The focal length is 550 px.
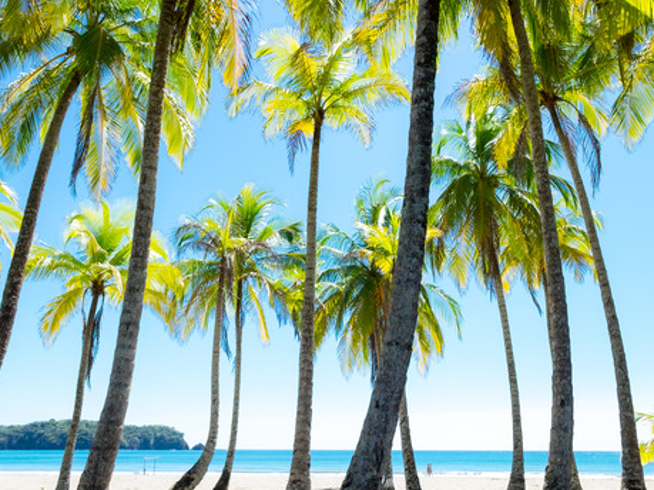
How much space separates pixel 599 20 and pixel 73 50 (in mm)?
9080

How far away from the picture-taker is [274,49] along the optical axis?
11360 mm

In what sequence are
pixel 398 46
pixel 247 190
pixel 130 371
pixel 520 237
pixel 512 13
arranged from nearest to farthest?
pixel 130 371
pixel 512 13
pixel 398 46
pixel 520 237
pixel 247 190

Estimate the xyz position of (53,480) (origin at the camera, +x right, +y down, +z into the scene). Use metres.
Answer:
(-12.50, 10.87, 25.82)

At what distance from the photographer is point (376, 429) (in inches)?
182

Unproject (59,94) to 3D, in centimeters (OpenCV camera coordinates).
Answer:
(-504, -283, 1093)

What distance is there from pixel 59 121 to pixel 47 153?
0.70 metres

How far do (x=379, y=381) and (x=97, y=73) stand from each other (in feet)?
25.0

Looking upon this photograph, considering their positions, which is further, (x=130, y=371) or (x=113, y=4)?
(x=113, y=4)

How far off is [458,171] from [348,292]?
4669 millimetres

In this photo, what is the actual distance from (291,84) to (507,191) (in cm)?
700

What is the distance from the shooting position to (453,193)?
1492 centimetres

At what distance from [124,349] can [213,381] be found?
7380 millimetres

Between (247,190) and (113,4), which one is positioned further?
(247,190)

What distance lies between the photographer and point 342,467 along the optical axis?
219 feet

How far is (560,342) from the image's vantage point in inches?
268

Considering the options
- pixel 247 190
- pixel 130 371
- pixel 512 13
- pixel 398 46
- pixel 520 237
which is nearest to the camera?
pixel 130 371

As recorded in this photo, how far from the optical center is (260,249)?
16.4m

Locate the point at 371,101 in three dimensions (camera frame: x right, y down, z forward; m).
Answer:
(0.98, -3.06, 11.89)

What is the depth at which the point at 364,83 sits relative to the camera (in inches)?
454

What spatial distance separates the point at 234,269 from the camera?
54.6 ft

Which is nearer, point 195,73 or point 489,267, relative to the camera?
point 195,73

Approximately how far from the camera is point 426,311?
16214 mm
